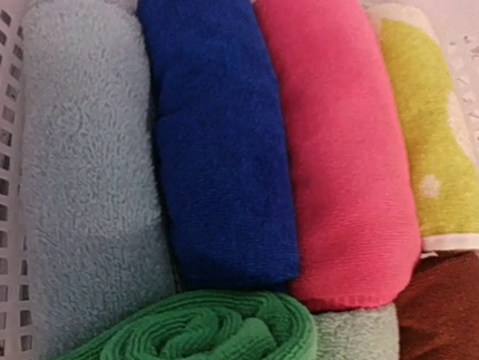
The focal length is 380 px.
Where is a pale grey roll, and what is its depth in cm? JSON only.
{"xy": [98, 254], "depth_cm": 13.1}
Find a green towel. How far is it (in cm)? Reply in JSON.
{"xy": [235, 352], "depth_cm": 10.1}
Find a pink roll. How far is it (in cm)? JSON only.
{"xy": [359, 230], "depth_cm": 13.3}
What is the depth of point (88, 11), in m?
0.137
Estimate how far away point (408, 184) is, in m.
0.139
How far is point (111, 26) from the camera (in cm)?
14.1
